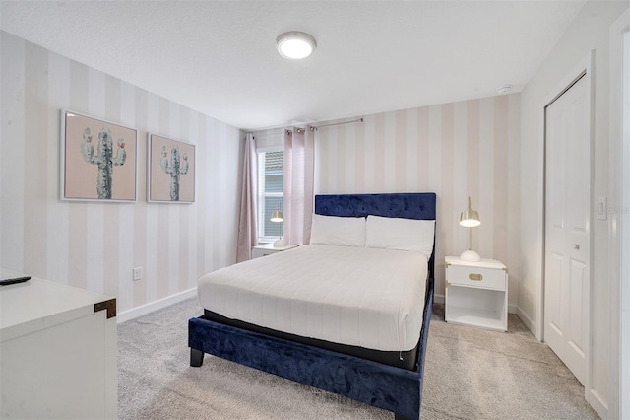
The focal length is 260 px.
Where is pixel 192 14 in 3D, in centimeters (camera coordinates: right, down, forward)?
(-81, -129, 170)

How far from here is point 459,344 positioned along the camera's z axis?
2.15 meters

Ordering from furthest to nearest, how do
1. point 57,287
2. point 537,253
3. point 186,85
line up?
point 186,85 > point 537,253 > point 57,287

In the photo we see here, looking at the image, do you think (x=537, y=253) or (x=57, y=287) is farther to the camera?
(x=537, y=253)

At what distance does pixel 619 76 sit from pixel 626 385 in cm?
151

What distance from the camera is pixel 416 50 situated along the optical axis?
206cm

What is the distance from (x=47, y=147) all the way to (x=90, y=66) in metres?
0.82

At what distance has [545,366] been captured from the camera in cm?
185

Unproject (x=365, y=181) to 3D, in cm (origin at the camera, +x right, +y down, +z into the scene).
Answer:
(70, -38, 354)

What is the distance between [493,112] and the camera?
2.91m

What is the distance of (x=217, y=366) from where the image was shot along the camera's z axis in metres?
1.84

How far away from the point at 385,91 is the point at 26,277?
304cm

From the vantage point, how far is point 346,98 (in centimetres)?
298

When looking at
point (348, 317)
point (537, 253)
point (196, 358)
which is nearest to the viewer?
point (348, 317)

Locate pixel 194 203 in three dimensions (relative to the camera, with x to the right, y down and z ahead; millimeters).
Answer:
(-1596, -85, 3418)

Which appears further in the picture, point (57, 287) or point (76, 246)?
point (76, 246)

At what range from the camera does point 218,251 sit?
381 centimetres

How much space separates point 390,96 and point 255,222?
2655mm

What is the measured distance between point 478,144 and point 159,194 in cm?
370

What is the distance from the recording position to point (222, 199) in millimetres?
3891

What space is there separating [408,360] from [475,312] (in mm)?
1950

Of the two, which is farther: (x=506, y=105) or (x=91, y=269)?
(x=506, y=105)

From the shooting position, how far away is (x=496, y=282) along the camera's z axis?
2400mm
